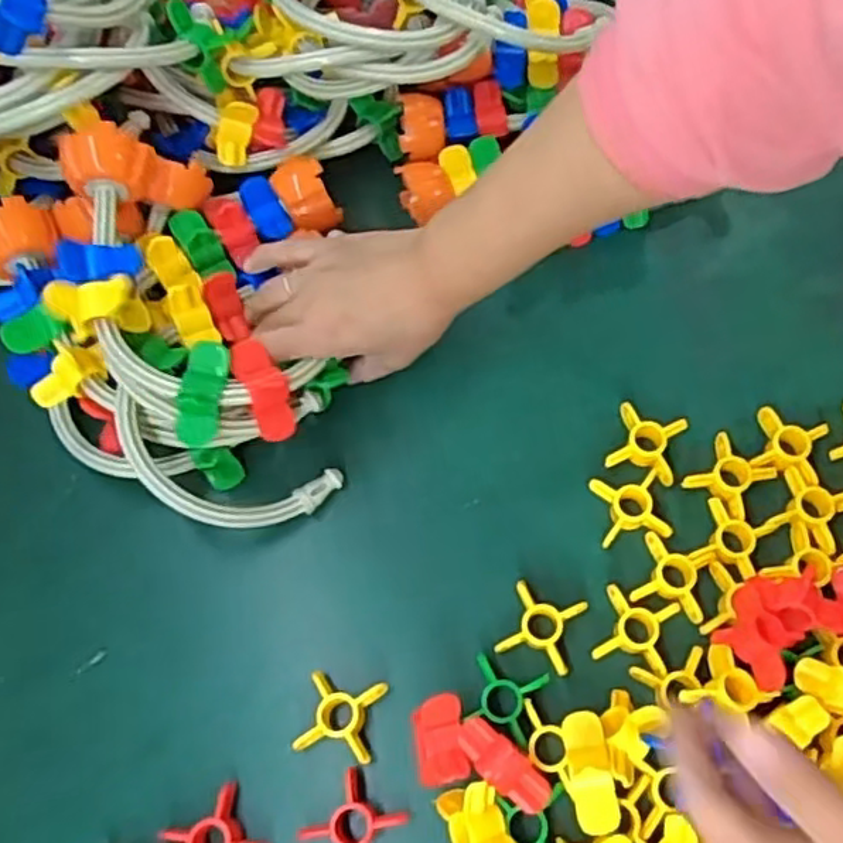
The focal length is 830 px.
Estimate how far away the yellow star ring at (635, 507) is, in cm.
49.0
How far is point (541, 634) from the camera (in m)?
0.460
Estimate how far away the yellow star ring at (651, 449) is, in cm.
50.8
